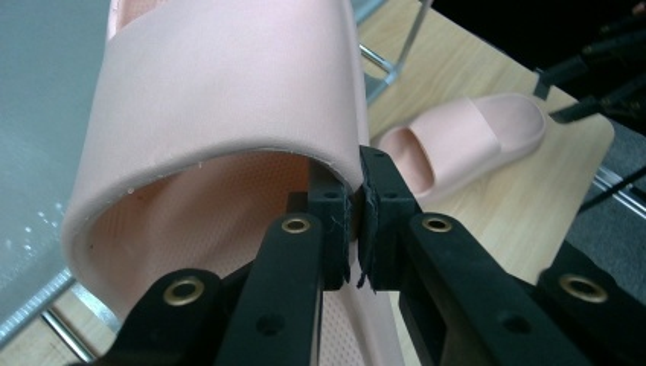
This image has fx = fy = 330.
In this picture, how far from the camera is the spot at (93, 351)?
30.5 centimeters, roughly.
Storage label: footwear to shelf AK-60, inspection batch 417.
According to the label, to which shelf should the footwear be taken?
Shelf AK-60
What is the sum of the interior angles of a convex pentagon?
540 degrees
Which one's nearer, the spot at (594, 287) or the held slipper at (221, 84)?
The spot at (594, 287), I think.
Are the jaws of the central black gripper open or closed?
Closed, gripping an item
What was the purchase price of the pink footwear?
The purchase price cannot be determined from the photograph.
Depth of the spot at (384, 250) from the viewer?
Looks like 8.7 centimeters.
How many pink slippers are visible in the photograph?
Two slippers
